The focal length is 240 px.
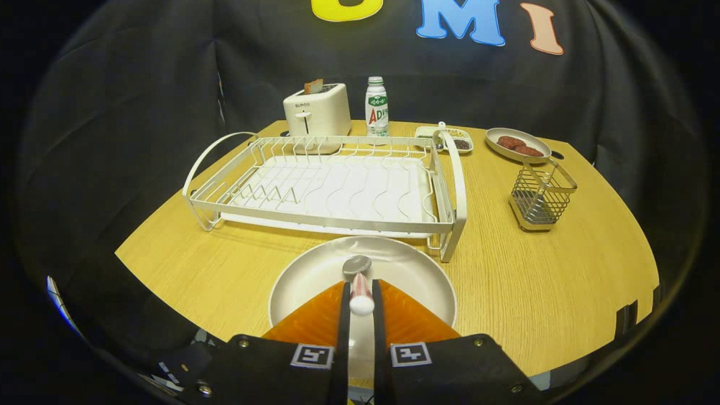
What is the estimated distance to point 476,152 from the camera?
1.687 feet

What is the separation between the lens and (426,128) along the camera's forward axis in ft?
2.050

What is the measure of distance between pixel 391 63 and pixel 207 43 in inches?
31.55

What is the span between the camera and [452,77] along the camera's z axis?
0.657 metres

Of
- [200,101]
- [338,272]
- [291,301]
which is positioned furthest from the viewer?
[200,101]

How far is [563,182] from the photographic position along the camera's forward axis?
359mm

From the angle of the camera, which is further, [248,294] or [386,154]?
[386,154]

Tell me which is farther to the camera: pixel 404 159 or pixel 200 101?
pixel 200 101

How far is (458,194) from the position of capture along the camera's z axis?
0.747 feet

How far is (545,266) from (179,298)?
0.486m

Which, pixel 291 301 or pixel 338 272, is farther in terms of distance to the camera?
pixel 338 272

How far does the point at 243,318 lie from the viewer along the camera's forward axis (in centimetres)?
21.1

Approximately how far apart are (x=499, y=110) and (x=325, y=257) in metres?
0.826

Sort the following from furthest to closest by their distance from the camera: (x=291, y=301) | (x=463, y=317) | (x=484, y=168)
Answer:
(x=484, y=168) > (x=291, y=301) > (x=463, y=317)

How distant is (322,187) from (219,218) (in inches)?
7.84

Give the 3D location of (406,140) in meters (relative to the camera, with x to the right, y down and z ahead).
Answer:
(0.089, -0.136, 0.430)

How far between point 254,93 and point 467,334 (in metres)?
1.075

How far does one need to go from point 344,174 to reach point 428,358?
0.415 meters

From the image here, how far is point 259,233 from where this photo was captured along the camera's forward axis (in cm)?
33.9

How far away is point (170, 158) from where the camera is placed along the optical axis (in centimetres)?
68.6

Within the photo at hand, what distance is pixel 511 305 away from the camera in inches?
7.49

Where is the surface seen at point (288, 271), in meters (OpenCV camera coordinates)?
(-0.077, 0.086, 0.238)

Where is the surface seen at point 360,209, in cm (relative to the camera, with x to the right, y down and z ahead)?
(0.1, 1.2, 36.5)
